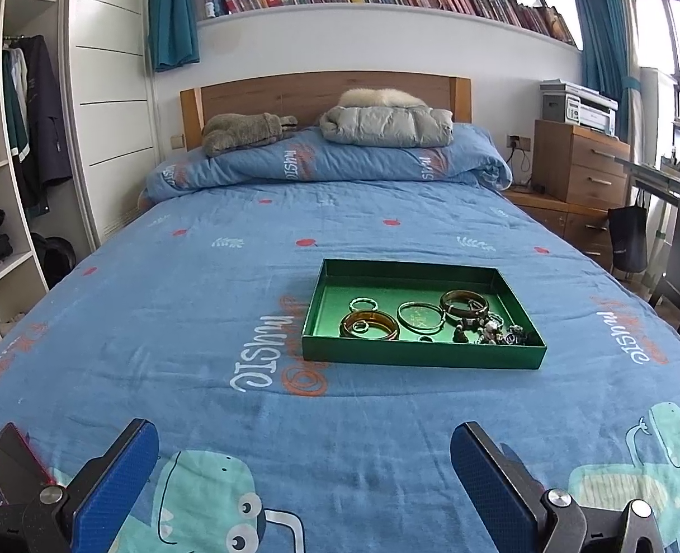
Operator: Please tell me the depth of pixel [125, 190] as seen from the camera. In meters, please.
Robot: 1.451 m
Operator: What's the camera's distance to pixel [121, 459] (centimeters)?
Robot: 7.3 cm
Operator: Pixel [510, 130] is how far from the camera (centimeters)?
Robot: 172.5 cm
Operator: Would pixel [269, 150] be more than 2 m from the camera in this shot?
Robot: nope
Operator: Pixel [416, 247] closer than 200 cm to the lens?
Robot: yep
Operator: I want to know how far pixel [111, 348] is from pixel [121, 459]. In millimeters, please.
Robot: 439 mm
